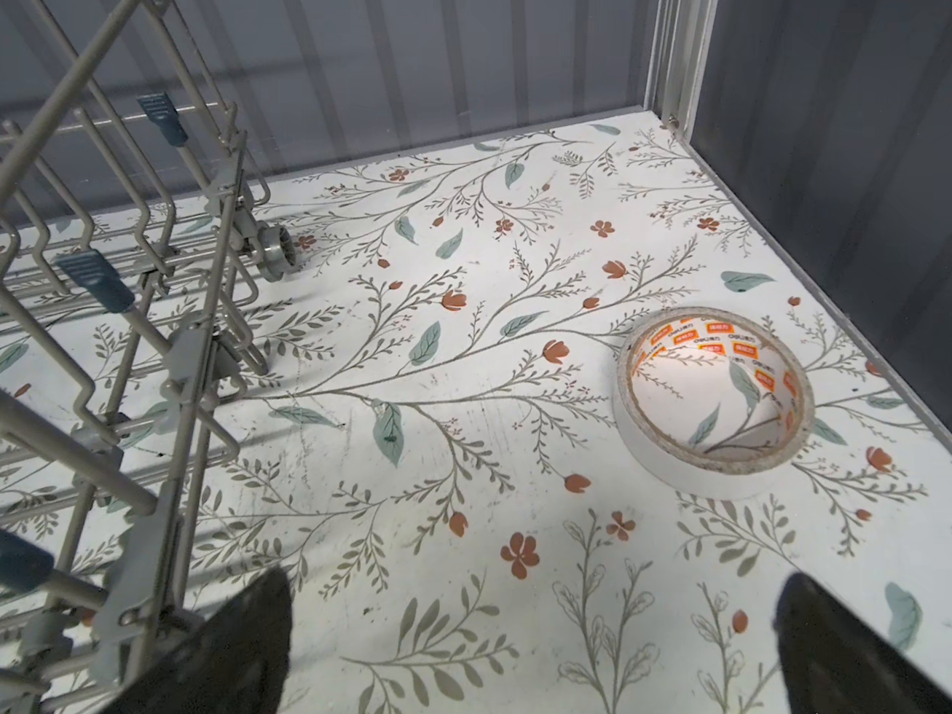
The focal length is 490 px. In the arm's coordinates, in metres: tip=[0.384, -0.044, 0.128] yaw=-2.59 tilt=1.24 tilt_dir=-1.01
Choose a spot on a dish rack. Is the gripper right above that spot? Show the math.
Dish rack: at (130, 616)
Going straight down, the gripper lands at: (538, 706)
Offset right in the picture ≈ -0.103 m
Offset up in the picture ≈ 0.007 m
Picture right, in the arm's axes = (cos(yaw), sin(yaw)) = (cos(-2.59), sin(-2.59)) = (-0.852, -0.524)
Picture up, in the arm's axes = (-sin(yaw), cos(yaw)) = (0.524, -0.852)
Move = offset right · picture right + offset up · picture up = -0.103 · (-0.852, -0.524) + 0.007 · (0.524, -0.852) = (0.091, 0.048) m
Target = tip + move = (0.384, -0.044) + (0.091, 0.048) = (0.475, 0.004) m
Length of the move = √(0.091² + 0.048²) = 0.103 m
Lined up (within 0.02 m)? 0.103 ≥ 0.02, so no
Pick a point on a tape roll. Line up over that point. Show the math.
Tape roll: at (713, 395)
Going straight down, the gripper lands at: (538, 706)
Offset right in the picture ≈ 0.095 m
Offset up in the picture ≈ 0.122 m
Picture right, in the arm's axes = (cos(yaw), sin(yaw)) = (cos(-2.59), sin(-2.59)) = (-0.852, -0.524)
Picture up, in the arm's axes = (-sin(yaw), cos(yaw)) = (0.524, -0.852)
Move = offset right · picture right + offset up · picture up = 0.095 · (-0.852, -0.524) + 0.122 · (0.524, -0.852) = (-0.017, -0.154) m
Target = tip + move = (0.384, -0.044) + (-0.017, -0.154) = (0.367, -0.198) m
Length of the move = √((-0.017)² + (-0.154)²) = 0.155 m
Lined up to begin with (within 0.02 m)? 0.155 ≥ 0.02, so no
